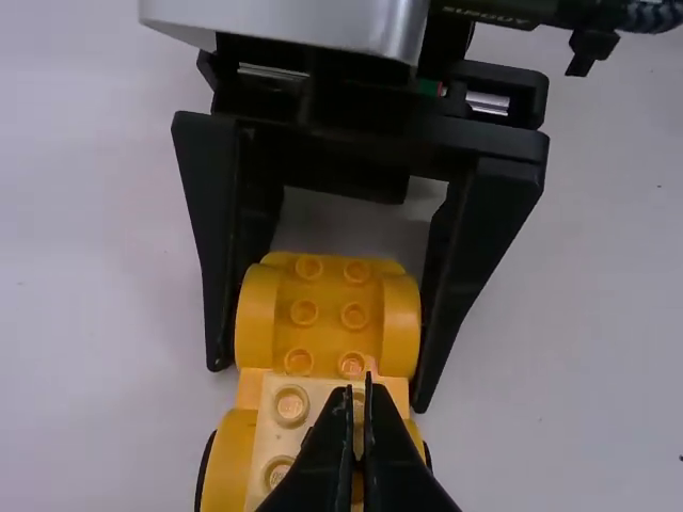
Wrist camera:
1. The yellow chassis @ (329, 336) and the point at (518, 351): which of them is farther from the lens?
The point at (518, 351) lies farther out.
2. Estimate depth: the point at (188, 344).
It's 0.143 metres away.
3. Quick one: depth of the point at (541, 468)?
Estimated at 0.132 metres.
4. For the point at (157, 450) and the point at (83, 294), which is farther from the camera?
That's the point at (83, 294).
5. Now find how far the point at (518, 351) is from the yellow chassis @ (329, 336).
It comes to 0.073 metres.
6. Identify the one closer to the camera: the point at (624, 166) or the point at (479, 177).
The point at (479, 177) is closer to the camera.
